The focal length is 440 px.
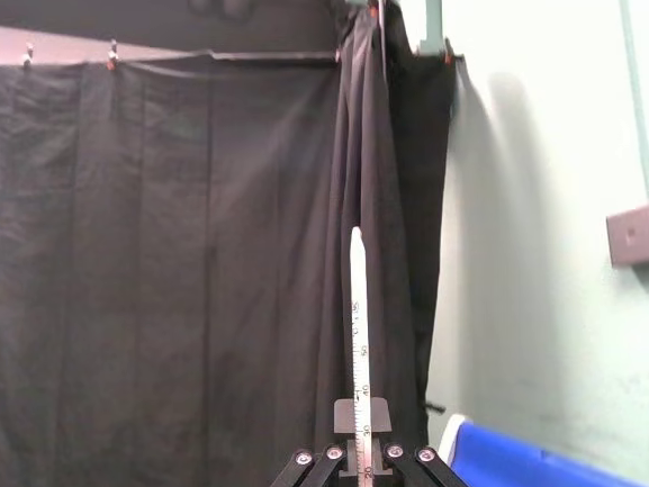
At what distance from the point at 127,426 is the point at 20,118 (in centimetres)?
94.1

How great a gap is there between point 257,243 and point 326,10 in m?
2.296

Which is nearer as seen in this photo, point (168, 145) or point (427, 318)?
point (427, 318)

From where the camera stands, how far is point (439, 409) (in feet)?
3.890

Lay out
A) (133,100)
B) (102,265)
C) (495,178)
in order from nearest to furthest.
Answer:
1. (495,178)
2. (102,265)
3. (133,100)

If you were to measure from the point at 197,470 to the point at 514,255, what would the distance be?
0.946m

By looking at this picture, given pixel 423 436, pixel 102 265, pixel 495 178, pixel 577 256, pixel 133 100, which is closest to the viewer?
pixel 577 256

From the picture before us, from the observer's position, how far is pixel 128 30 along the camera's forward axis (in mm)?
2755

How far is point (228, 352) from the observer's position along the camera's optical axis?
117.5 cm

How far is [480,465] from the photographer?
17.35 inches

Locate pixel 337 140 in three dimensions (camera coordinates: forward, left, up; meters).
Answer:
(1.176, -0.036, 0.273)

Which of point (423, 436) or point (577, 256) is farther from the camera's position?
point (423, 436)

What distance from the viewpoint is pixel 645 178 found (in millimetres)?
704

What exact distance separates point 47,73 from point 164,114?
40.5 cm

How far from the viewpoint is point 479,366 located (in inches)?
44.18

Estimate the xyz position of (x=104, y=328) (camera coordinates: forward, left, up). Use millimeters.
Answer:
(1178, 585, -228)

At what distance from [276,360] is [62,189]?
0.771m

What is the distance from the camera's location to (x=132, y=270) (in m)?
1.206

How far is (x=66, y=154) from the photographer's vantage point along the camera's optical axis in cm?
128.7

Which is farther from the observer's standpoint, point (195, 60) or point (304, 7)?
point (304, 7)

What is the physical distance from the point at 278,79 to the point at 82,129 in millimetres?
590

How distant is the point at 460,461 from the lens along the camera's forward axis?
472 millimetres

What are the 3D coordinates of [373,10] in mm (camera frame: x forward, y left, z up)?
(1122, -125, 588)
